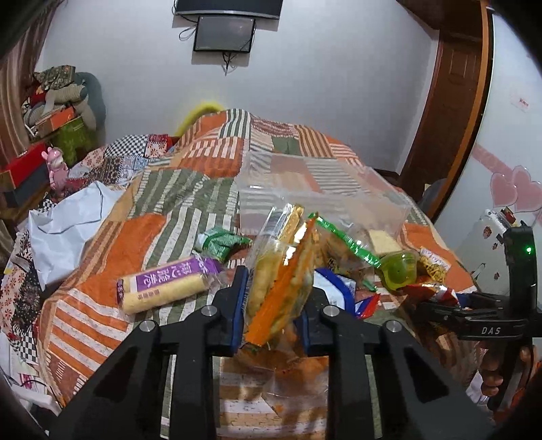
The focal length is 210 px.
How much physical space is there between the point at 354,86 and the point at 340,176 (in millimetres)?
1589

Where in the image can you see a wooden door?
[454,95]

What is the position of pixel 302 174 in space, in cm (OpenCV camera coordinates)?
(6.0, -8.6, 40.2)

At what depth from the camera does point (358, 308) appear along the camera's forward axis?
0.154m

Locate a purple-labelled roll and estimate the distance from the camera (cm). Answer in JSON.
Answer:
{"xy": [166, 284], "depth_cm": 17.6}

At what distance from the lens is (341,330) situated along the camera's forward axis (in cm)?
6.7

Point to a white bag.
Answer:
(68, 230)

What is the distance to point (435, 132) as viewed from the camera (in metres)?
1.493

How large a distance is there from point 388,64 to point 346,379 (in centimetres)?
220.1

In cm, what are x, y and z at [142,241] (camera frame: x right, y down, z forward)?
(-19.1, 3.4, 26.3)

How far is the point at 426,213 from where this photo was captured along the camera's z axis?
1455 mm

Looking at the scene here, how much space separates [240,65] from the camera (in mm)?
1190

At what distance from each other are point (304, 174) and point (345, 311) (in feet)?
1.144

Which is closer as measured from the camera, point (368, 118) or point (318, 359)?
point (318, 359)

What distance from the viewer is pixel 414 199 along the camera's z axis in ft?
6.271

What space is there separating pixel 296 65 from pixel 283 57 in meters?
0.122

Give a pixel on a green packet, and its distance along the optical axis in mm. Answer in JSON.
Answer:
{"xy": [224, 242], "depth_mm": 245}

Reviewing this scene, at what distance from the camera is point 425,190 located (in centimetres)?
152.3

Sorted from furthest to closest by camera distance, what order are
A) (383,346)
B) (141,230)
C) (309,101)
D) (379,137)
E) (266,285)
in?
(379,137) → (309,101) → (141,230) → (266,285) → (383,346)

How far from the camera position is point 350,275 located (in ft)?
0.676

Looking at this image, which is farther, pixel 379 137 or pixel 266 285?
pixel 379 137
